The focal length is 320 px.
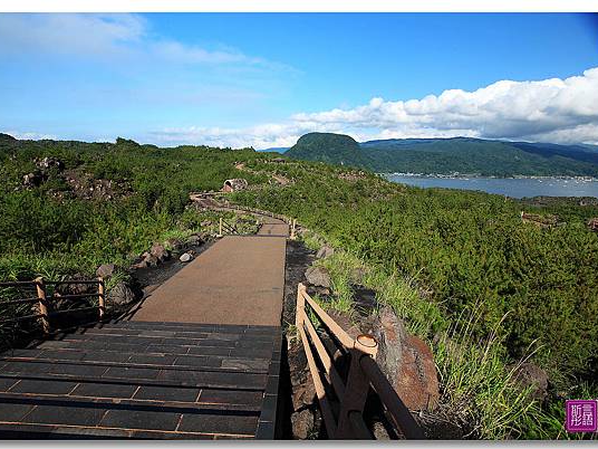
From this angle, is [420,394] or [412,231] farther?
[412,231]

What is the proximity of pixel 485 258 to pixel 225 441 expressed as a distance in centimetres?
567

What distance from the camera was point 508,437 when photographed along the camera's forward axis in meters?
2.57

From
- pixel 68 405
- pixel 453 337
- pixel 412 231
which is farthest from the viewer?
pixel 412 231

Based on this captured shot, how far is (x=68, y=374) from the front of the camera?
2.71m

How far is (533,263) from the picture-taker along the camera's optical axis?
5268 mm

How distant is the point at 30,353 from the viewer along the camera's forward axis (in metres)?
3.19

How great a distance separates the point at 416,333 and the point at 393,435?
1530 millimetres

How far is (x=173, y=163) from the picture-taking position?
44.1 meters

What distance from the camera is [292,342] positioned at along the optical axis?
409 cm

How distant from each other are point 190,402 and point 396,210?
13.3 metres

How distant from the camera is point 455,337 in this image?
13.3 ft

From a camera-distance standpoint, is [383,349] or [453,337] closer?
[383,349]

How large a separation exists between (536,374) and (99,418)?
420cm

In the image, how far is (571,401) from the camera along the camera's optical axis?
249 cm

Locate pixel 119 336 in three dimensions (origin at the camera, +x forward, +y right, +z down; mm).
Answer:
(3863, -2241, 1399)

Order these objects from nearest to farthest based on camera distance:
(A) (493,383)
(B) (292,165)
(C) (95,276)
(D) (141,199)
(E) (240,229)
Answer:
(A) (493,383) < (C) (95,276) < (E) (240,229) < (D) (141,199) < (B) (292,165)

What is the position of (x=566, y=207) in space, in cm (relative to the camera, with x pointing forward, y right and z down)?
(2899, 2351, -154)

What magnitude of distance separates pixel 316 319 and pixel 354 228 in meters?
6.67

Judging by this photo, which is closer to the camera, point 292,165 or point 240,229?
point 240,229

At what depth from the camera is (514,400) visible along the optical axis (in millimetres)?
2692

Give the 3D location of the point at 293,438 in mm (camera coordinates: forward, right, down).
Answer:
(2673, -46, 1801)

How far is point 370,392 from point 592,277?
14.1 ft
